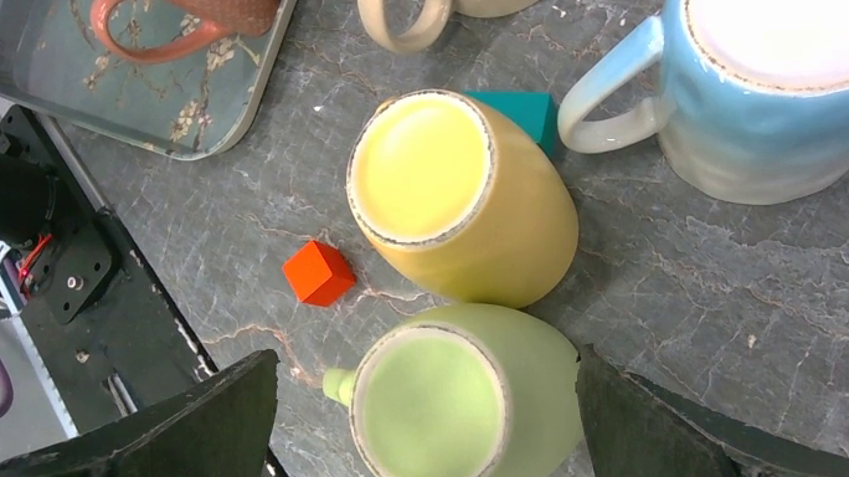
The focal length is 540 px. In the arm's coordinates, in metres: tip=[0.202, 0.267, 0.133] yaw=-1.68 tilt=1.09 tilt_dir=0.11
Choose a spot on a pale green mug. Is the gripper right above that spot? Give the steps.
Pale green mug: at (458, 394)
Where the gripper would land: (454, 363)
Gap right in the picture ≈ 0.001 m
Gap up in the picture ≈ -0.010 m
Picture right, in the arm's axes = (cos(yaw), sin(yaw)) = (cos(-1.68), sin(-1.68)) = (-0.109, -0.994)
Picture up, in the arm's axes = (-sin(yaw), cos(yaw)) = (0.994, -0.109)
Move = gap right × picture right + gap up × picture up = 0.001 × (-0.109, -0.994) + (-0.010) × (0.994, -0.109) = (-0.010, 0.000) m
Goal = tip + move = (0.202, 0.267) + (-0.010, 0.000) = (0.192, 0.267) m
Distance to move = √((-0.010)² + 0.000²) = 0.010 m
Lined up (within 0.02 m)? 0.010 < 0.02, so yes
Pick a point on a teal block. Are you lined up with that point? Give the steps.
Teal block: at (528, 106)
Where the gripper would land: (454, 363)
Gap right in the picture ≈ 0.011 m
Gap up in the picture ≈ 0.123 m
Picture right, in the arm's axes = (cos(yaw), sin(yaw)) = (cos(-1.68), sin(-1.68)) = (-0.109, -0.994)
Picture up, in the arm's axes = (-sin(yaw), cos(yaw)) = (0.994, -0.109)
Move = gap right × picture right + gap up × picture up = 0.011 × (-0.109, -0.994) + 0.123 × (0.994, -0.109) = (0.121, -0.024) m
Goal = tip + move = (0.202, 0.267) + (0.121, -0.024) = (0.323, 0.243) m
Distance to move = √(0.121² + (-0.024)²) = 0.123 m
Lined up (within 0.02 m)? 0.123 ≥ 0.02, so no
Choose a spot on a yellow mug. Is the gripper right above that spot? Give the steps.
Yellow mug: at (458, 195)
Where the gripper would land: (454, 363)
Gap right in the picture ≈ 0.002 m
Gap up in the picture ≈ 0.055 m
Picture right, in the arm's axes = (cos(yaw), sin(yaw)) = (cos(-1.68), sin(-1.68)) = (-0.109, -0.994)
Picture up, in the arm's axes = (-sin(yaw), cos(yaw)) = (0.994, -0.109)
Move = gap right × picture right + gap up × picture up = 0.002 × (-0.109, -0.994) + 0.055 × (0.994, -0.109) = (0.054, -0.008) m
Goal = tip + move = (0.202, 0.267) + (0.054, -0.008) = (0.256, 0.259) m
Distance to move = √(0.054² + (-0.008)²) = 0.055 m
Lined up (within 0.02 m)? 0.055 ≥ 0.02, so no
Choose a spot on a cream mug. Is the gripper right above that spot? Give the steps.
Cream mug: at (421, 34)
Where the gripper would land: (454, 363)
Gap right in the picture ≈ -0.044 m
Gap up in the picture ≈ 0.175 m
Picture right, in the arm's axes = (cos(yaw), sin(yaw)) = (cos(-1.68), sin(-1.68)) = (-0.109, -0.994)
Picture up, in the arm's axes = (-sin(yaw), cos(yaw)) = (0.994, -0.109)
Move = gap right × picture right + gap up × picture up = -0.044 × (-0.109, -0.994) + 0.175 × (0.994, -0.109) = (0.179, 0.025) m
Goal = tip + move = (0.202, 0.267) + (0.179, 0.025) = (0.381, 0.292) m
Distance to move = √(0.179² + 0.025²) = 0.181 m
Lined up (within 0.02 m)? 0.181 ≥ 0.02, so no
